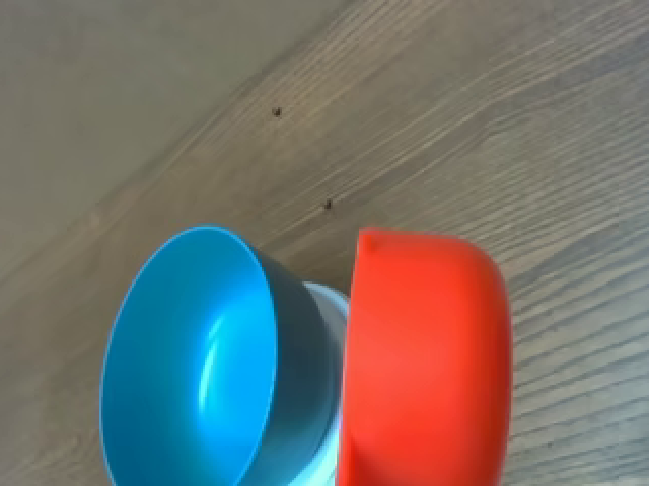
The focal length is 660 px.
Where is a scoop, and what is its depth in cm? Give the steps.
Position in the image: (428, 337)
Edges: (339, 463), (499, 477)
Size in pixels = sqrt((499 - 339)^2 + (477 - 463)^2) = 161 px
True size: about 2.6 cm
Depth = focal length * true size / size in pixels = 660 * 2.6 / 161 = 10.7 cm
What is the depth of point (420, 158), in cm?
40.9
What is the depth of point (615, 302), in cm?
31.1
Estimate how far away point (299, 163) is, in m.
0.49
